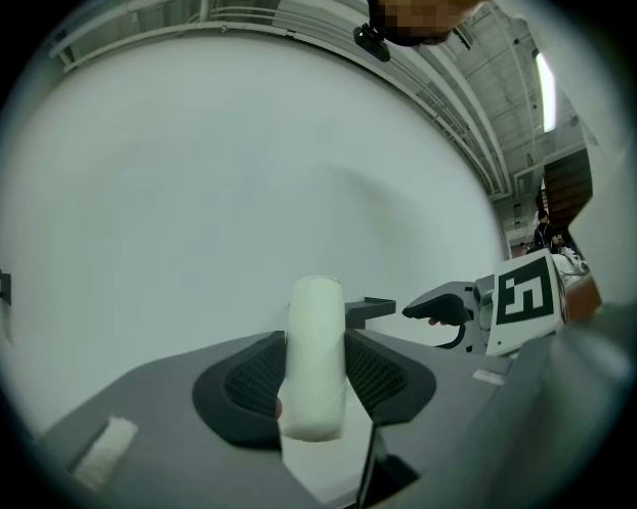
Tell me the distance between the camera and the pale tube near (314, 331).
(A) 15 centimeters
(B) 10 centimeters
Answer: B
From the camera, how far is the spot at (314, 333)?
(A) 10 centimeters
(B) 6 centimeters
Answer: A
How far is the spot at (436, 175) from me, looking through this camera?
(A) 36 centimeters
(B) 66 centimeters
Answer: B
Can you estimate how far the pale tube near (314, 331) is from the spot at (345, 297)?
(A) 106 centimeters
(B) 63 centimeters
(C) 23 centimeters
(D) 38 centimeters
Answer: C
Quick one: depth of the spot at (227, 253)?
(A) 210 centimeters
(B) 102 centimeters
(C) 24 centimeters
(D) 50 centimeters
Answer: C
Could you estimate how much farther the spot at (393, 211) is from the camera than the spot at (326, 314)?
(A) 32 centimeters
(B) 11 centimeters
(C) 19 centimeters
Answer: A
